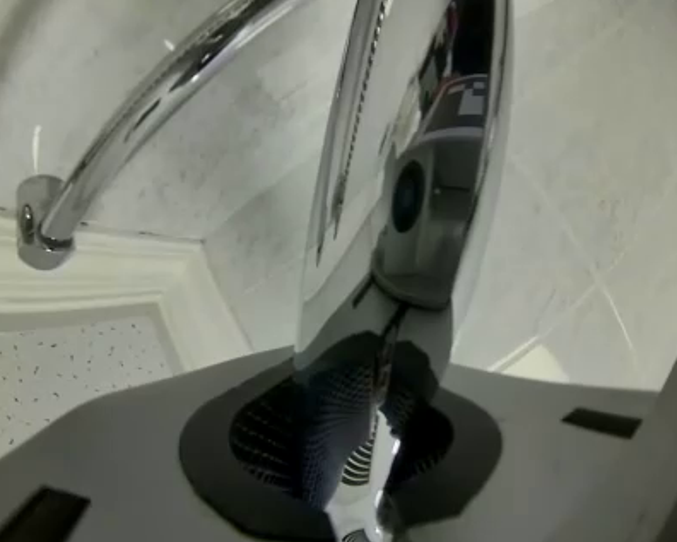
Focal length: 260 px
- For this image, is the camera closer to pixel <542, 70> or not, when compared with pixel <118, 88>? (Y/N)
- N
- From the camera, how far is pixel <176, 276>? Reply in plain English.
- Approximately 12 inches.
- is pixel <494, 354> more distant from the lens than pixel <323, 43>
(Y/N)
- Y
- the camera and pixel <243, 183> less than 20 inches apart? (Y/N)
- Y
